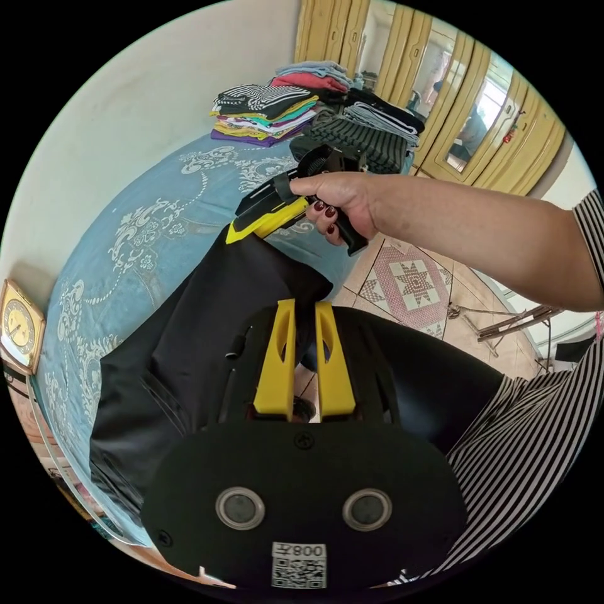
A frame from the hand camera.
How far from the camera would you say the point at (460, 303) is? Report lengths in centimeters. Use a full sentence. Relative to the camera, the point at (460, 303) sits at a depth of 100.7 cm.
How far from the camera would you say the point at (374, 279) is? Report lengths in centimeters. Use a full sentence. Relative to the camera, the point at (374, 279) sits at a depth of 96.1 cm.
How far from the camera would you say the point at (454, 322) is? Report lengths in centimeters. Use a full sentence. Relative to the camera, the point at (454, 322) sits at a depth of 95.1 cm.
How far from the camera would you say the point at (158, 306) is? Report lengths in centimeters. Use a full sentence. Relative to the camera, the point at (158, 306) sits at a depth of 28.3 cm.
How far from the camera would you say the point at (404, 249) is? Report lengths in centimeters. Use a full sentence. Relative to the camera, the point at (404, 249) sits at a depth of 105.4 cm.
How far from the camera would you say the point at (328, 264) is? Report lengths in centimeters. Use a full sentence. Relative to the camera, the point at (328, 264) sits at a depth of 33.6 cm.
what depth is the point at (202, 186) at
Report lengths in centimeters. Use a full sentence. The z-distance from the camera to the point at (202, 186) is 40.4 cm.
